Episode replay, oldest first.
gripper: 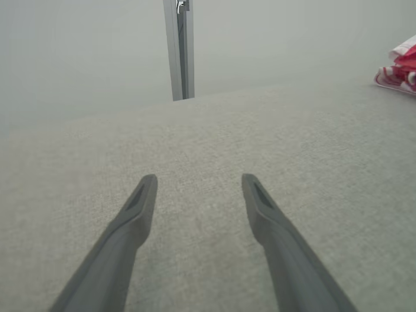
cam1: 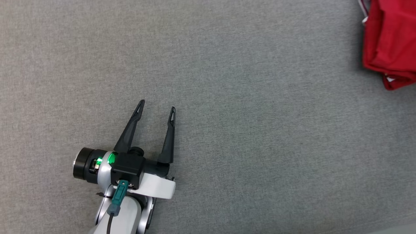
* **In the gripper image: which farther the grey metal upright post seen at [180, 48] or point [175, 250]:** The grey metal upright post seen at [180, 48]
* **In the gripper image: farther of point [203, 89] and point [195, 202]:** Point [203, 89]
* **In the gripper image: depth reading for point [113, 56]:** 50.9 cm
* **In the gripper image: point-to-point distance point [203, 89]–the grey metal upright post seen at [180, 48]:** 13.2 cm
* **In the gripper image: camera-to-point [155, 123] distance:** 23.3 cm
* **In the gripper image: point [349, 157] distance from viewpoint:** 16.9 cm
